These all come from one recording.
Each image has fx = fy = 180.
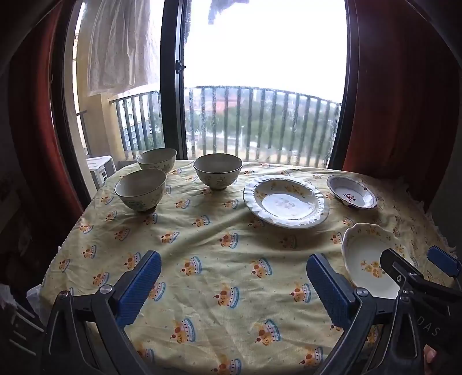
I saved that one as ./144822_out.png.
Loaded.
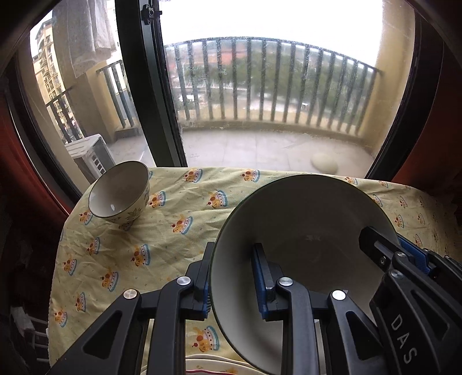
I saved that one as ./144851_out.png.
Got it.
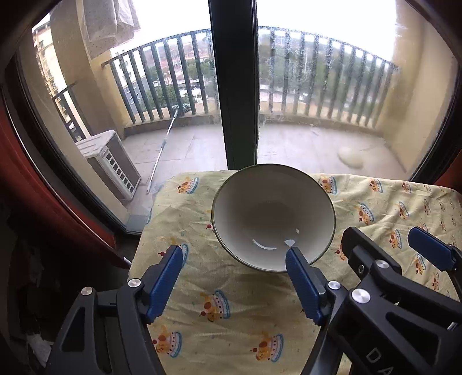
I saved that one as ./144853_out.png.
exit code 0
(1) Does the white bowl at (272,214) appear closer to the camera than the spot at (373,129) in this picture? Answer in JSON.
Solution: {"value": true}
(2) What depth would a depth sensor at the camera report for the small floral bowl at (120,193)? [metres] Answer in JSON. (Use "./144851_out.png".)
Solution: {"value_m": 0.3}
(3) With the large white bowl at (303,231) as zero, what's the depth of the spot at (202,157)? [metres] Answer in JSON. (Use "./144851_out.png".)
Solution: {"value_m": 0.5}
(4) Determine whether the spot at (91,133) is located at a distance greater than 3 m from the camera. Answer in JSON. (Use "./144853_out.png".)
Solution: {"value": false}
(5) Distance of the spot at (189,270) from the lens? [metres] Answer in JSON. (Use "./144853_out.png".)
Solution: {"value_m": 0.2}
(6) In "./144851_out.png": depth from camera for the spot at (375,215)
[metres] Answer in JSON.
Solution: {"value_m": 0.1}
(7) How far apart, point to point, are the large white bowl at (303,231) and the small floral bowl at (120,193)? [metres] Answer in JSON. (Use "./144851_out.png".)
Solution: {"value_m": 0.3}
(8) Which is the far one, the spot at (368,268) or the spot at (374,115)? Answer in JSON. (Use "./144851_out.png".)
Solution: {"value": "spot at (374,115)"}
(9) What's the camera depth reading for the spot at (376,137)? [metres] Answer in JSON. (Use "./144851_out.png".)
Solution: {"value_m": 0.4}
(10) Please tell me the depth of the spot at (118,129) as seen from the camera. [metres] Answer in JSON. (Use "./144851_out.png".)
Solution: {"value_m": 1.9}
